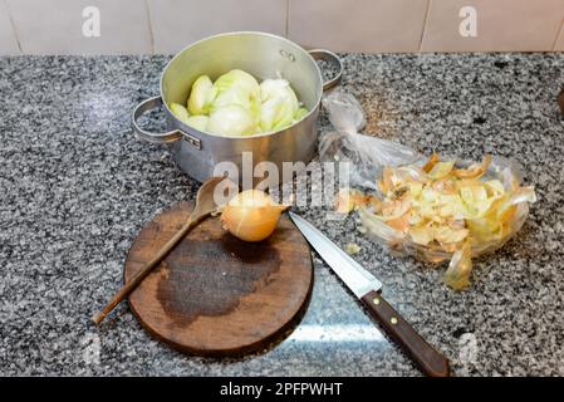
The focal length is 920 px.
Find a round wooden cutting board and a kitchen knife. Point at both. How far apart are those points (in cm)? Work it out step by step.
Round wooden cutting board: pixel (217, 285), depth ≈ 108.7 cm
Kitchen knife: pixel (374, 300), depth ≈ 107.7 cm
Difference across the image ≈ 18.6 cm
Depth difference = 108.7 − 107.7 = 1.0 cm
Straight-line distance = √(difference across the image² + depth difference²) = √(18.6² + 1.0²) = 18.6 cm
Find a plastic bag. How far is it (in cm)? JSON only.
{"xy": [407, 158], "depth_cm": 124.4}
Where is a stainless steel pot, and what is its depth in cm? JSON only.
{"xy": [255, 64], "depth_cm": 128.4}
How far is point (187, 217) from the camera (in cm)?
114.9
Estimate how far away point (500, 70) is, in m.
1.399
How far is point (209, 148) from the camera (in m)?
1.143
